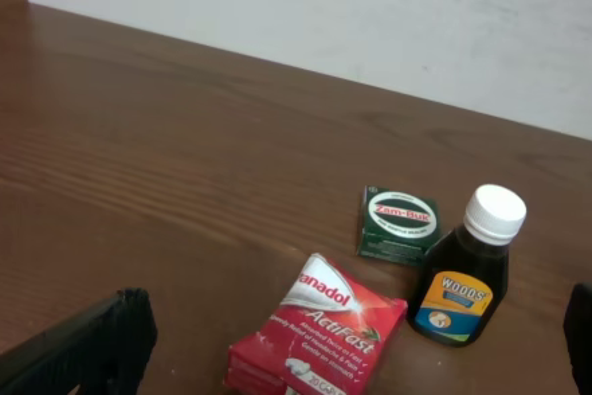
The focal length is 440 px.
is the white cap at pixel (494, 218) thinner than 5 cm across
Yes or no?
Yes.
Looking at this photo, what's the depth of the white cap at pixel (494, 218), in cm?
23.0 cm.
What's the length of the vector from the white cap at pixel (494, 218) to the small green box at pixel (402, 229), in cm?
11.4 cm.
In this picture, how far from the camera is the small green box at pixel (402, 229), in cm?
33.5 cm.
